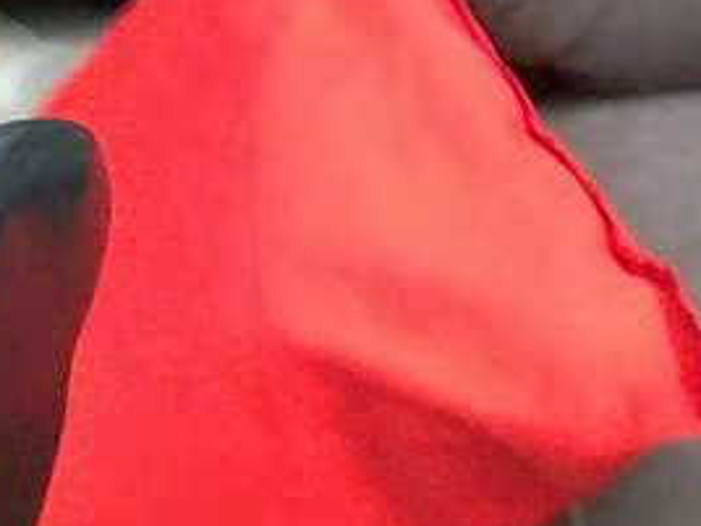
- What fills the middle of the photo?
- It is a piece of bright red fabric.
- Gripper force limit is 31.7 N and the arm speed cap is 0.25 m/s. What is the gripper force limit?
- 31.7 N
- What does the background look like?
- The background is blurry and mostly grey, with soft-looking surfaces.
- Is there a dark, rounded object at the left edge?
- Yes, a dark, rounded object is at the left edge.
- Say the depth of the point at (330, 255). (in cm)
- 30.1 cm
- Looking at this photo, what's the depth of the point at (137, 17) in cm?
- 53.1 cm
